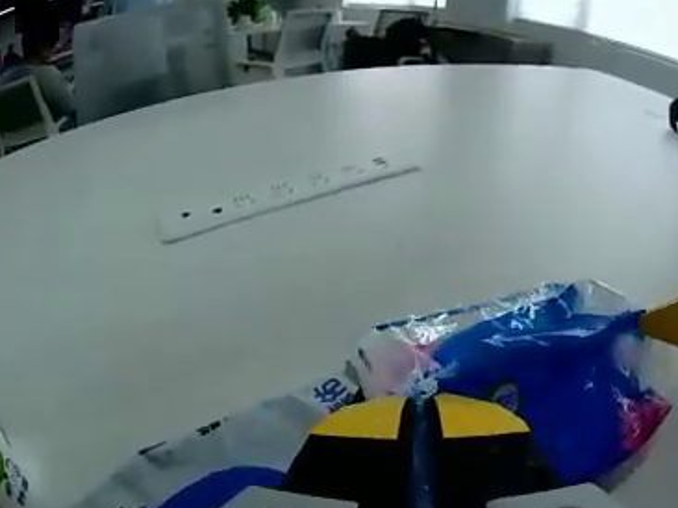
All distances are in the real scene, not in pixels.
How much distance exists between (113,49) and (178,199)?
0.72m

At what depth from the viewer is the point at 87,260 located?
12.46 inches

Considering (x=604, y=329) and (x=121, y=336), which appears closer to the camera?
(x=604, y=329)

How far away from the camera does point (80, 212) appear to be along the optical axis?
39.0 centimetres

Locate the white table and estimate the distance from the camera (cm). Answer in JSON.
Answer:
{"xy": [336, 127], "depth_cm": 56.4}

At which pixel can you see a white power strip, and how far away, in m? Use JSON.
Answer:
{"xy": [288, 191], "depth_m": 0.401}

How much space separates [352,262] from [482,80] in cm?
82.3

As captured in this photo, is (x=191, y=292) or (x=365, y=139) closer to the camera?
(x=191, y=292)

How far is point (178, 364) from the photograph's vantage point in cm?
22.7

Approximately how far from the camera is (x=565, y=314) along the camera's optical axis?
0.16 m

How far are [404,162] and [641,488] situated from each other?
1.332 feet

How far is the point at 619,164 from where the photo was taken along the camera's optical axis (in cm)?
46.4

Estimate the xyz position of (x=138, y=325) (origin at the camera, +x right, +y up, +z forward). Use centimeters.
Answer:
(-14.6, -5.2, 25.3)

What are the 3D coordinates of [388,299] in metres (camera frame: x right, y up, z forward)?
(0.034, -0.031, 0.269)

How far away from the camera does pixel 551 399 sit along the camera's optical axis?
0.434 ft

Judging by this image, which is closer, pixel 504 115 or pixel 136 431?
pixel 136 431

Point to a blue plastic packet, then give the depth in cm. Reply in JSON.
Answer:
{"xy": [547, 364], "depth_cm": 13.5}

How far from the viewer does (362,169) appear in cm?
44.0

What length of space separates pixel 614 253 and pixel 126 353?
405 millimetres

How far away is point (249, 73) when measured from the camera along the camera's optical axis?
7.855 feet
